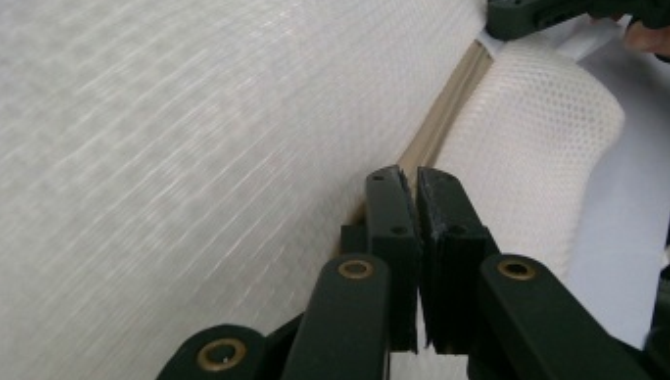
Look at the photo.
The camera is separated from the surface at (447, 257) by 7.8 cm.
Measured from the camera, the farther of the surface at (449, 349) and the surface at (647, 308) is the surface at (647, 308).
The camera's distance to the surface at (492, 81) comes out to 18.6 cm.
